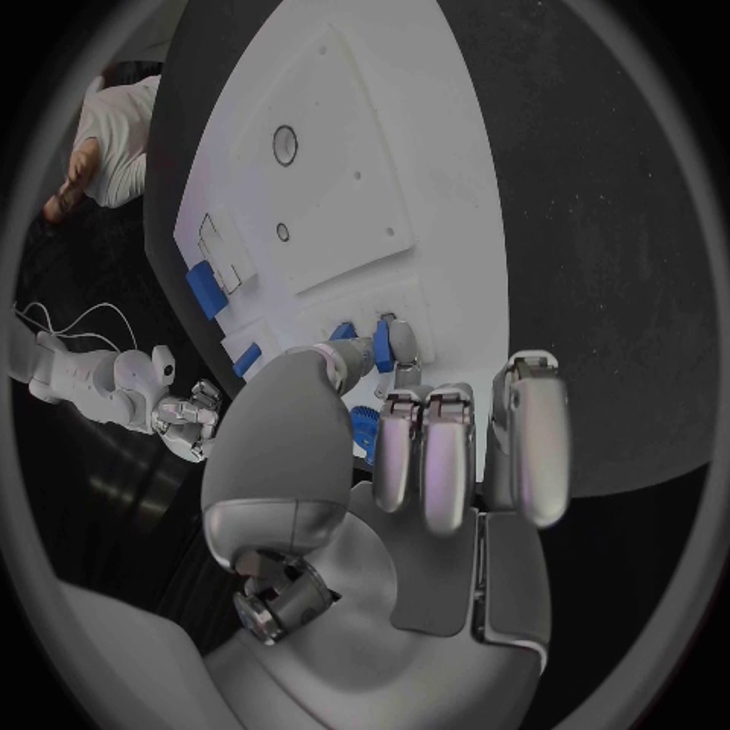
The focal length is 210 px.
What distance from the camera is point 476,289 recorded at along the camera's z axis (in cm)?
11.0

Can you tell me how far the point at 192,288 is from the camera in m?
0.206

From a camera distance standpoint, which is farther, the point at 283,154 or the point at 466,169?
the point at 283,154

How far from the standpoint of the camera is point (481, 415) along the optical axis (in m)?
0.161

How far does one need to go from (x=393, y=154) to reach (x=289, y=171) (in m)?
0.068

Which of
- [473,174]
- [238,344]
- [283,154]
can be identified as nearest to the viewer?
[473,174]

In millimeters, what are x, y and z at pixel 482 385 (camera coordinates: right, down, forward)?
(92, 12, 145)

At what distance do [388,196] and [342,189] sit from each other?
0.028 meters

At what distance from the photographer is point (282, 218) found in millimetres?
129

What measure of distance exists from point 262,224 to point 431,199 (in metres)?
0.136

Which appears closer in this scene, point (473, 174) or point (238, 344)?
point (473, 174)

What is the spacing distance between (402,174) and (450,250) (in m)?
0.044

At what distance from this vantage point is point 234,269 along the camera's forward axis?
6.49 inches

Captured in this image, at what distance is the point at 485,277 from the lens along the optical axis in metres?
0.104

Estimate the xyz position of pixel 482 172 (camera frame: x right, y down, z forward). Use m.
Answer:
(0.059, -0.079, 0.075)

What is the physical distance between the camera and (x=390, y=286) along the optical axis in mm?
127

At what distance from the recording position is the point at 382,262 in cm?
12.6
